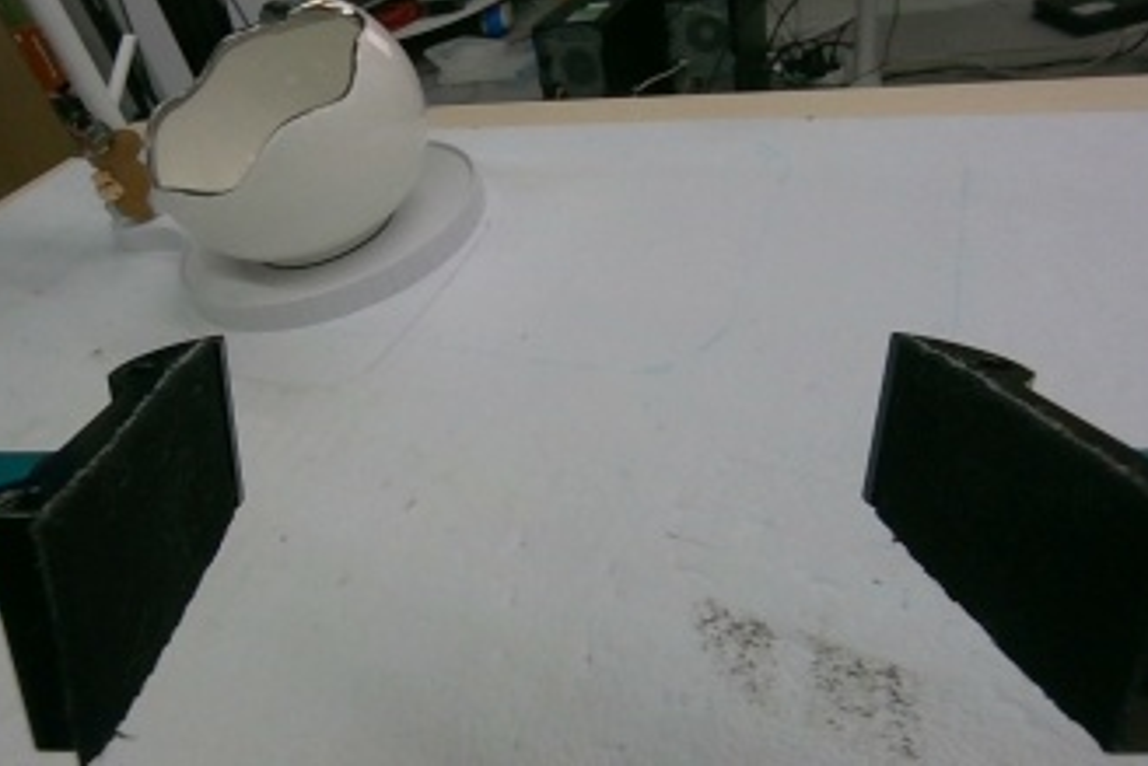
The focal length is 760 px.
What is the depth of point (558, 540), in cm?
22.6
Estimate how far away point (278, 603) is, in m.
0.234
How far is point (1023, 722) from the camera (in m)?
0.159
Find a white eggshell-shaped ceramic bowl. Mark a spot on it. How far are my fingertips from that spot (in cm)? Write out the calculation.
Where the fingertips would meet: pixel (532, 389), depth: about 11.2 cm
White eggshell-shaped ceramic bowl: pixel (288, 141), depth: about 30.6 cm
Forward = object depth - fingertip depth = 30.6 - 11.2 = 19.4 cm
Right of the fingertips: about -8.3 cm
Down from the fingertips: about -8.8 cm
Straight-line distance = sqrt(forward^2 + right^2 + down^2) = sqrt(19.4^2 + (-8.3)^2 + (-8.8)^2) = 22.9 cm
